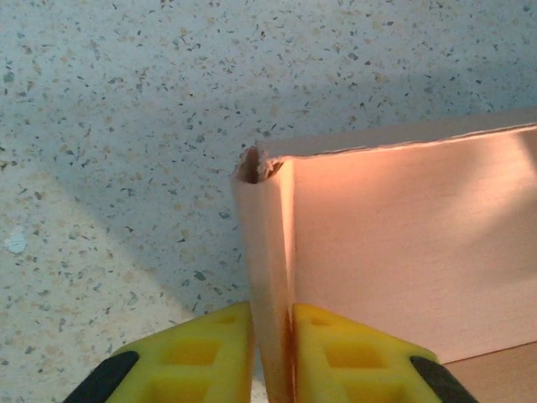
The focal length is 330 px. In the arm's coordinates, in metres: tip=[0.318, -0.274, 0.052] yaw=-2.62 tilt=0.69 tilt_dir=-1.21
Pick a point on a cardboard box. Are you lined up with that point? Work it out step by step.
Cardboard box: pixel (407, 238)
Spot straight below the gripper: (272, 321)
Error right in the picture ≈ 0.054 m
Error up in the picture ≈ 0.026 m
Picture right, in the arm's axes = (cos(yaw), sin(yaw)) = (cos(-2.62), sin(-2.62)) = (-0.867, -0.498)
Picture up, in the arm's axes = (-sin(yaw), cos(yaw)) = (0.498, -0.867)
Move = error right × picture right + error up × picture up = 0.054 × (-0.867, -0.498) + 0.026 × (0.498, -0.867) = (-0.034, -0.049) m
Goal = tip + move = (0.318, -0.274) + (-0.034, -0.049) = (0.284, -0.323) m
Distance to move = √((-0.034)² + (-0.049)²) = 0.060 m
Lined up (within 0.02 m)? 0.060 ≥ 0.02, so no
